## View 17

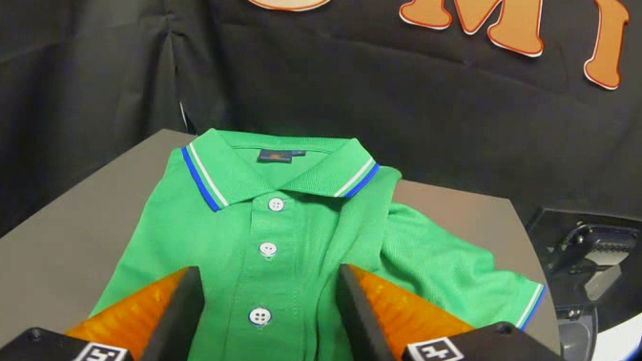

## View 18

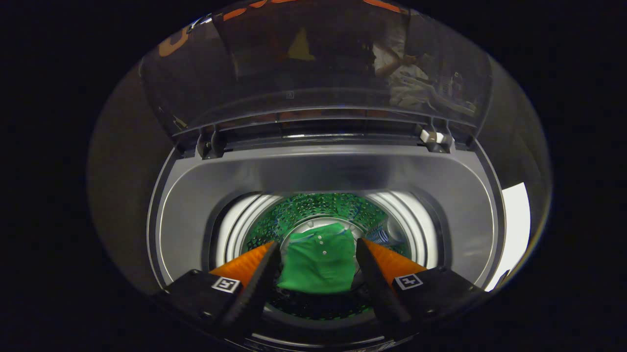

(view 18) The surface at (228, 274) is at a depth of 76 mm.
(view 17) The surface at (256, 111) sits 907 mm from the camera.
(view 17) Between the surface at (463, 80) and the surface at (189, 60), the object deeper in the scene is the surface at (189, 60).
